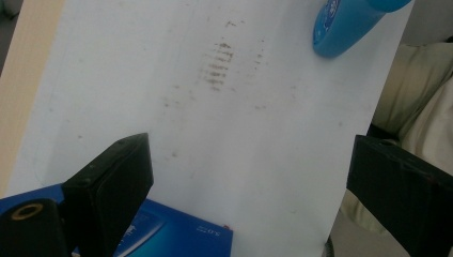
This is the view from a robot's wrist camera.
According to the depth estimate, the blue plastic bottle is 24.8cm from the camera.
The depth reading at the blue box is 27.9cm.
